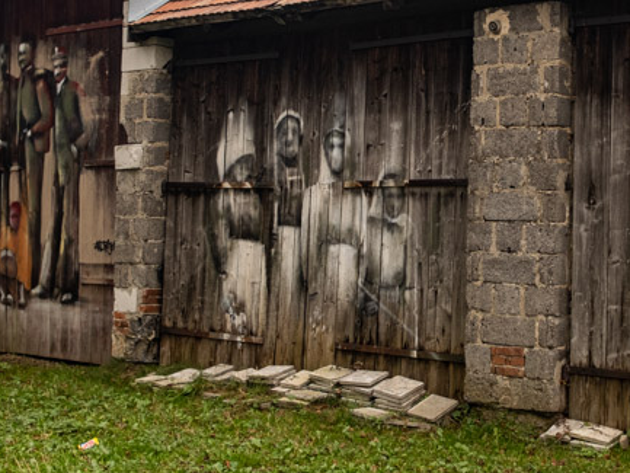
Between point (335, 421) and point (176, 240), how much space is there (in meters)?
3.06

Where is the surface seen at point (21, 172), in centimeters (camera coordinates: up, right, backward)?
(73, -323, -1084)

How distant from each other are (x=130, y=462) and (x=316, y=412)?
70.7 inches

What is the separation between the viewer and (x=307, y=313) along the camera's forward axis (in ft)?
27.9

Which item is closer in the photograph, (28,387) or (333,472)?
(333,472)

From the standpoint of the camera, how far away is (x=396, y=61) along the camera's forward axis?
7.91 meters

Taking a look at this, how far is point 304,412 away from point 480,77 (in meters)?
2.98

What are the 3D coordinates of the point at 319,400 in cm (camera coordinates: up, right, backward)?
(-133, 5, -773)

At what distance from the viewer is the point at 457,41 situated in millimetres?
7514

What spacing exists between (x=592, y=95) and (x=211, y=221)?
402 centimetres

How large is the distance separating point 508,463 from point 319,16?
4.24m

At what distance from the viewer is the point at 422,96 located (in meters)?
7.74

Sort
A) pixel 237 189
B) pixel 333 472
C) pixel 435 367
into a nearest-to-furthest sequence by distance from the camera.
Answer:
1. pixel 333 472
2. pixel 435 367
3. pixel 237 189

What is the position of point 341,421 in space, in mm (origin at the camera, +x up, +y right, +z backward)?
(-1393, 213, -7214)

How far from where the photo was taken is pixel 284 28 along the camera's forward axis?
858cm

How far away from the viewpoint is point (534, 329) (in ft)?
22.4

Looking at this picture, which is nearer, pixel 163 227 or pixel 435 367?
pixel 435 367

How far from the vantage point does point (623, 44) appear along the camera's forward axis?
21.7ft

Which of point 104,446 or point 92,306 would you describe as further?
point 92,306

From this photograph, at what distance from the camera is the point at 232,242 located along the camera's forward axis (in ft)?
29.7

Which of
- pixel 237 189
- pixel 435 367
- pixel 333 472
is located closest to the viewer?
pixel 333 472

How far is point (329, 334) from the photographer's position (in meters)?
8.35

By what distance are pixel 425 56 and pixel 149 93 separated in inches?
122
